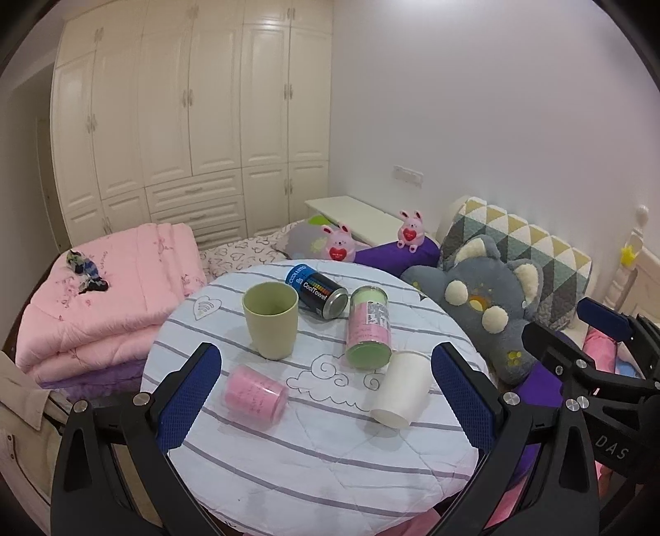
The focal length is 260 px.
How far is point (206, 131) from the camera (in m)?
1.54
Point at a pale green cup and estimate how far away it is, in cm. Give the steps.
Pixel: (269, 304)
Endpoints: (270, 281), (270, 359)
Size in the image = 359 − 281 = 78 px
Real size ≈ 11.8 cm
Distance = focal length × real size ÷ size in the image = 260 × 11.8 ÷ 78 = 39.3 cm
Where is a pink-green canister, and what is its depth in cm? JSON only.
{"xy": [370, 339], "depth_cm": 33.0}
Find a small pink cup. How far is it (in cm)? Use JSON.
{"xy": [253, 395], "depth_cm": 26.0}
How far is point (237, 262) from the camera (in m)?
1.45
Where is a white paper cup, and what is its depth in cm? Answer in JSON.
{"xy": [402, 395], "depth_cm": 26.3}
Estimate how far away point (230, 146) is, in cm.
169.1
